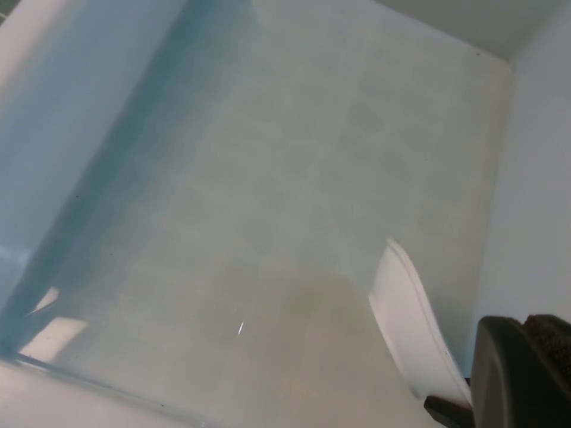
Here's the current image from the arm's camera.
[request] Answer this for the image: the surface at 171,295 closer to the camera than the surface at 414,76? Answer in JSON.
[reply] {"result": true}
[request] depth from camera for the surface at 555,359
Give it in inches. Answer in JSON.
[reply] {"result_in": 3.7}
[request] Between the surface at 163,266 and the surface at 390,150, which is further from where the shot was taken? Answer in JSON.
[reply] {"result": "surface at 390,150"}
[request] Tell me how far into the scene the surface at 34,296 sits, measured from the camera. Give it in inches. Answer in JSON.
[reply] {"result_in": 15.0}
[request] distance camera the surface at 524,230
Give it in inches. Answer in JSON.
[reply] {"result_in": 16.7}
